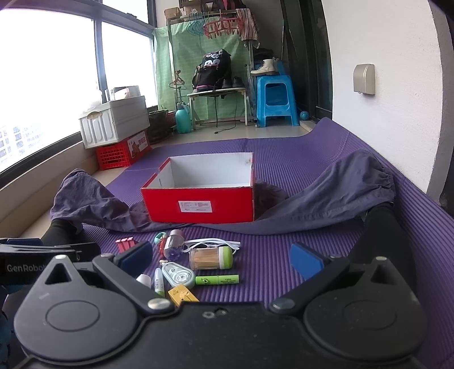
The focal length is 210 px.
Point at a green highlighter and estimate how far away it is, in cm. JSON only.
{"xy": [217, 280], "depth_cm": 36.2}
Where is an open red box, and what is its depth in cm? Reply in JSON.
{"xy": [200, 206], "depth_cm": 50.1}
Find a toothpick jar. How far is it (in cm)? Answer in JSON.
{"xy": [211, 257], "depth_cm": 38.4}
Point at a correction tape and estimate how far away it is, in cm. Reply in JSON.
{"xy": [178, 273], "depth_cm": 38.4}
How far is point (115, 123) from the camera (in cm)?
96.9
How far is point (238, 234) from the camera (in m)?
0.497
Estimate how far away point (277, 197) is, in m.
0.583
